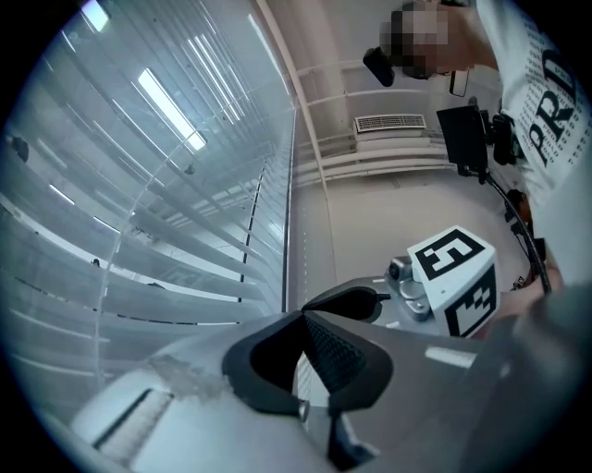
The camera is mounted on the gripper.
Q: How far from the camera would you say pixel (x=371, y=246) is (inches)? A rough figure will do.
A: 59
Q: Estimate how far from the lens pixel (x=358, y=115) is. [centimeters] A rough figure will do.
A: 143
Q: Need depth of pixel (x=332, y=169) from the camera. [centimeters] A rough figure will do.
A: 159
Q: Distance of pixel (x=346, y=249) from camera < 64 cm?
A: No
